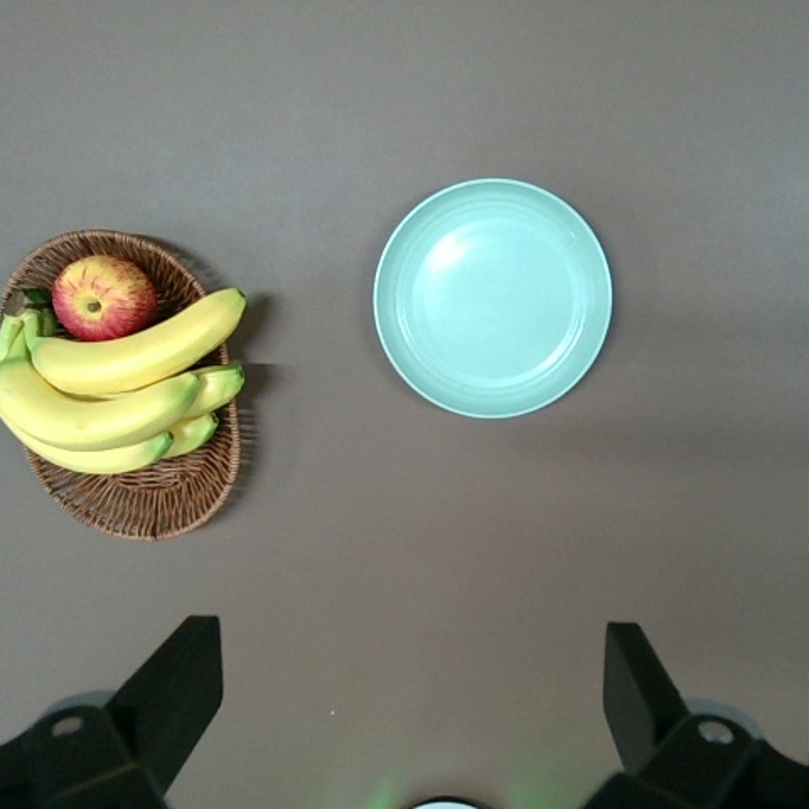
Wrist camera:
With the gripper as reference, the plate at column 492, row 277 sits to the right.
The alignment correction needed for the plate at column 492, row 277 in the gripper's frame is 4.2 centimetres to the right and 14.2 centimetres up.
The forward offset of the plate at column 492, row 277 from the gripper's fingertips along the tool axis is 41.2 centimetres.
